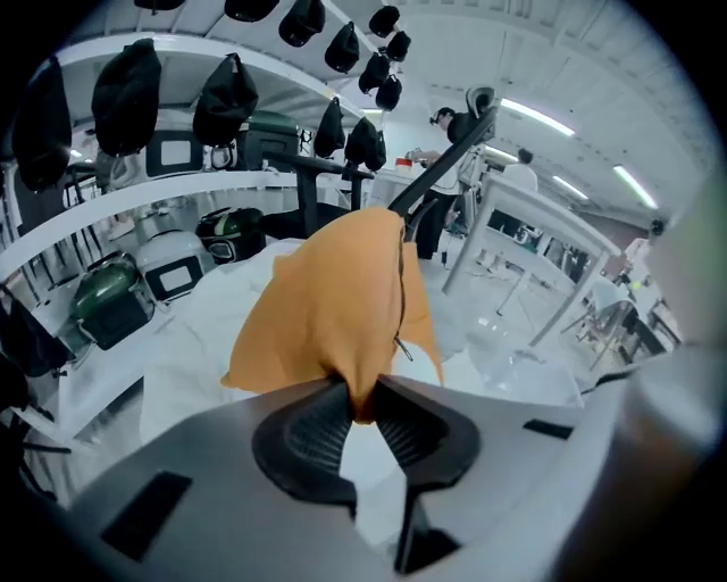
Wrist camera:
camera depth of pixel <451, 377>:
40.6 cm
pixel <351, 172> distance to camera:
83.7 cm
pixel <324, 169> z distance from camera:
37.9 cm
depth to pixel <436, 196>:
147.6 cm
depth reading for pixel <250, 248>:
80.5 cm
viewer distance to pixel <456, 279>:
68.4 cm
pixel <493, 334> distance from lens:
100.2 cm
